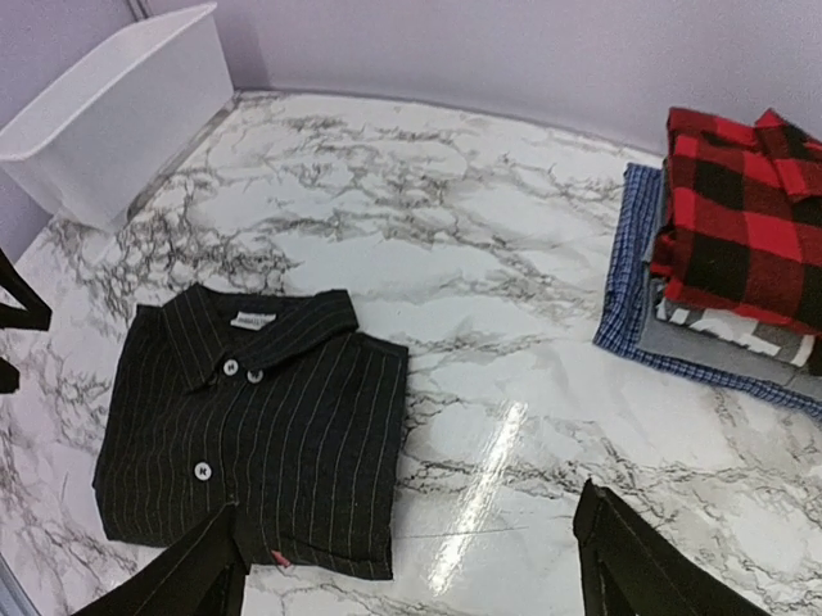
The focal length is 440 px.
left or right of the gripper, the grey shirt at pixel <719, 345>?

Right.

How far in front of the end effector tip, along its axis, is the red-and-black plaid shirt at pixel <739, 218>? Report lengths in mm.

Approximately 158 mm.

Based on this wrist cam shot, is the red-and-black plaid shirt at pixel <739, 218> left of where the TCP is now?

No.

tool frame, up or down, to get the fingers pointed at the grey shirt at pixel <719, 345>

Down.

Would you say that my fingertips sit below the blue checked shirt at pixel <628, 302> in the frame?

Yes.

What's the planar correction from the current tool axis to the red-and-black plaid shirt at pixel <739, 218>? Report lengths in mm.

213 mm right, 40 mm up.

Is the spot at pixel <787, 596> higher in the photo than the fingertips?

No.

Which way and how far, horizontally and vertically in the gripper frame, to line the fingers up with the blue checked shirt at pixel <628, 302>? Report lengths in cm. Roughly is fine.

17 cm right, 4 cm down.

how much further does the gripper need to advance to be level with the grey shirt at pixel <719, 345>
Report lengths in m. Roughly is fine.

Approximately 0.15 m.

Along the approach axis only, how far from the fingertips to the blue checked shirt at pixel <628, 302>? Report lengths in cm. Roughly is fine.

Approximately 21 cm.

